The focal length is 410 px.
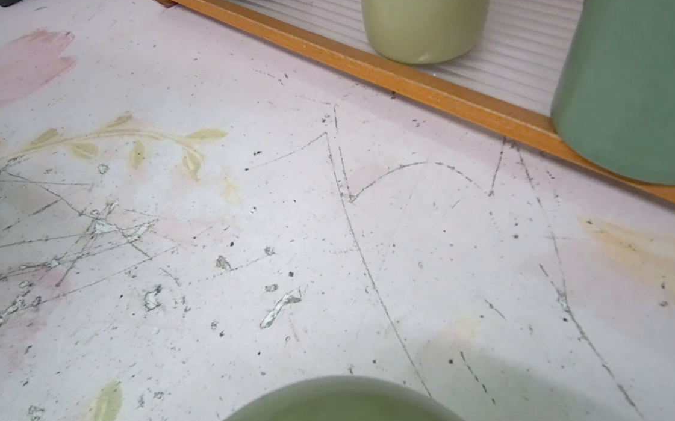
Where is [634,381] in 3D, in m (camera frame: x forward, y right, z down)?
(0.147, 0.111, 0.060)

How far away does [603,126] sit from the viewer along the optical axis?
167 mm

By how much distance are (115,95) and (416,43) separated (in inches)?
8.97

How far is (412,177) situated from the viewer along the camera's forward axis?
0.223 meters

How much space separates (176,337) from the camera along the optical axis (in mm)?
185

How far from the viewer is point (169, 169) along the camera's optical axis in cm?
25.6

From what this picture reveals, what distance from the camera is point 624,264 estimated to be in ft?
0.574

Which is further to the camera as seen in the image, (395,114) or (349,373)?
(395,114)

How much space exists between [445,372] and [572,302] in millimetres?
61

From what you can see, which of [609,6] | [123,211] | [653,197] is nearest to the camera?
[609,6]

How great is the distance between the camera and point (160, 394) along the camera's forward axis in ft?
0.558

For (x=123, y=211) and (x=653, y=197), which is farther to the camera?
(x=123, y=211)

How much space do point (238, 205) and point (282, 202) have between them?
25mm

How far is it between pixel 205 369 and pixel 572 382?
5.89 inches

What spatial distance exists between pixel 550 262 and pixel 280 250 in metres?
0.128

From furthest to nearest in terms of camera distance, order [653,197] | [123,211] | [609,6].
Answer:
[123,211]
[653,197]
[609,6]

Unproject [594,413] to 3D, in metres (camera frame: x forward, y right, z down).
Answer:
(0.142, 0.093, 0.069)

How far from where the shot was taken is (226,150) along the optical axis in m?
0.260

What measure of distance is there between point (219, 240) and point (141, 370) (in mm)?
70

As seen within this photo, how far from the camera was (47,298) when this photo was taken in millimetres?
210

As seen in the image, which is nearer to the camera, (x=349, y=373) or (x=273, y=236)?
(x=349, y=373)

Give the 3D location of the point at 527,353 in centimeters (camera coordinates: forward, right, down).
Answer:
(15.9, 7.6, 5.4)

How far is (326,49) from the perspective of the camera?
26.5cm
